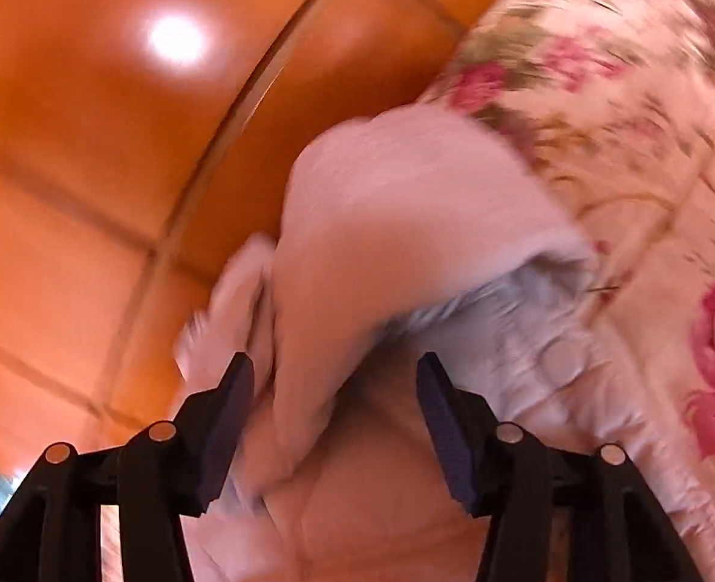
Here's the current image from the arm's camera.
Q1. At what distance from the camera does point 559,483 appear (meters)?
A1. The depth is 0.066 m.

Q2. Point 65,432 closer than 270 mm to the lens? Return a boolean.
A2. false

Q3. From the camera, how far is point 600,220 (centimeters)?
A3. The depth is 11.9 cm.

